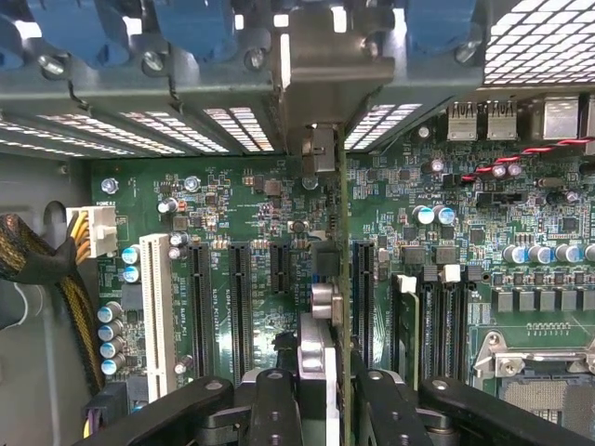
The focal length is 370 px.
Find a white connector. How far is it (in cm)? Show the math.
Location: (99, 216)
Opposite edges: (90, 206), (93, 258)
Size in pixels = √((93 − 90)² + (258 − 206)²) = 52 px
Physical size ≈ 2.3 cm
Distance from the camera = focal length × physical size ÷ size in pixels = 370 × 2.3 ÷ 52 = 16.4 cm
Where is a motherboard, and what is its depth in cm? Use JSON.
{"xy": [474, 292], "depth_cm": 18.5}
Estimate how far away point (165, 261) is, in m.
0.179
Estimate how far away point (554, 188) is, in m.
0.181
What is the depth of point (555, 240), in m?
0.183
